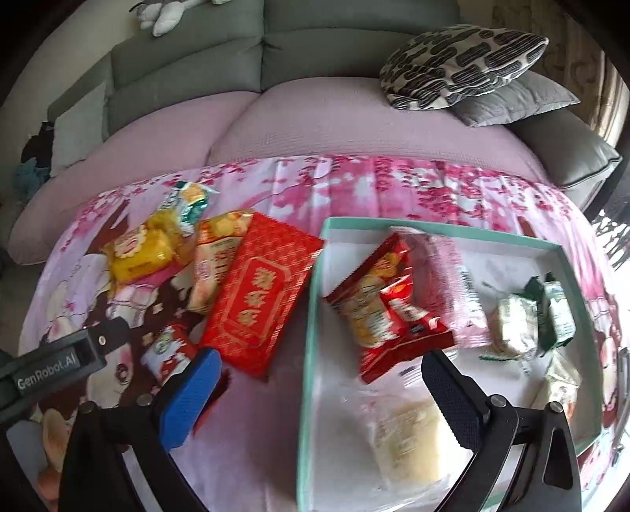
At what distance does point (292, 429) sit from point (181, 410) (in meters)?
0.101

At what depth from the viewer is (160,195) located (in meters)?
0.282

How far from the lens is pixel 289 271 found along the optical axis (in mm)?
168

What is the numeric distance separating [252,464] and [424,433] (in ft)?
0.386

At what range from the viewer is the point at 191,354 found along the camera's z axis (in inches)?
5.96

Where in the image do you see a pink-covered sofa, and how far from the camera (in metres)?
(334,118), 0.364 metres

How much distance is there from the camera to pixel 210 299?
0.175m

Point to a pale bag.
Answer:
(558, 382)

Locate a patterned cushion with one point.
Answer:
(461, 63)

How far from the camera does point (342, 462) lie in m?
0.127

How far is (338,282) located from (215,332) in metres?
0.104

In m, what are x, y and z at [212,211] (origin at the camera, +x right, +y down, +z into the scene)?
(-0.125, -0.077, 0.256)

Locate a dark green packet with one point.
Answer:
(554, 311)

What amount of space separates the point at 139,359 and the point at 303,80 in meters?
0.835

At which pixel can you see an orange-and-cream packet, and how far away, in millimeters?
(215, 253), 188 millimeters

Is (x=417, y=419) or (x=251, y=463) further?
(x=251, y=463)

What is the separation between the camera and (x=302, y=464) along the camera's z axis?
10.9cm

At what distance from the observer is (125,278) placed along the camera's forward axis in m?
0.194

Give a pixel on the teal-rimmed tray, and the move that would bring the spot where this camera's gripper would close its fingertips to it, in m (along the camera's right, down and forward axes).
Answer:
(311, 315), offset (-0.006, -0.012, 0.026)

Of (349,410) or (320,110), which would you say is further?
(320,110)

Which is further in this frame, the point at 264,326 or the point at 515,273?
the point at 515,273

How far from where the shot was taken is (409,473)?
9.1 cm

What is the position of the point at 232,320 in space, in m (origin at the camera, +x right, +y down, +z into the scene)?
(-0.061, 0.030, 0.161)
